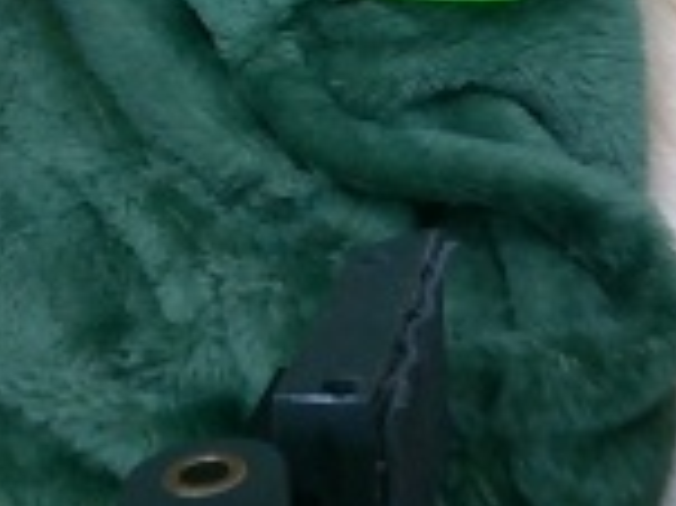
Operator: What depth would a depth sensor at the camera report for the spot at pixel (24,324)? In centimetres, please. Number only.
Robot: 12.2
Operator: What is the distance between the spot at pixel (132,441) and the spot at pixel (637,60), measured point to point? In centimetres, please. Number only.
Robot: 7.5
Operator: What is the depth value of the spot at pixel (132,441)? In centimetres, please. Number only.
Robot: 10.3
Operator: Depth to the spot at pixel (302,208), please. In centimetres, please. Number only.
Robot: 12.3
Operator: Let me know the depth of the spot at pixel (284,311). In centimetres, please. Number only.
Robot: 11.1
Operator: what's the real distance the spot at pixel (24,324) to the spot at pixel (449,15)
In centimetres, please. Number only.
Robot: 6.4
Operator: what is distance of the spot at pixel (279,163) to the camera
In centimetres, please. Number only.
Robot: 12.8
Operator: What is the true 3D distance from the spot at pixel (279,163) to the spot at pixel (302,208)? In centimetres, please. Number only.
Robot: 0.8
